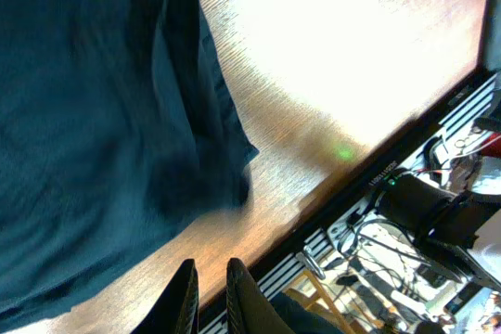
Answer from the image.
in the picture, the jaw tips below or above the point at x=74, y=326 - above
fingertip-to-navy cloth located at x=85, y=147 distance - 14.6 centimetres
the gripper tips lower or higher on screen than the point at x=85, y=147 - lower
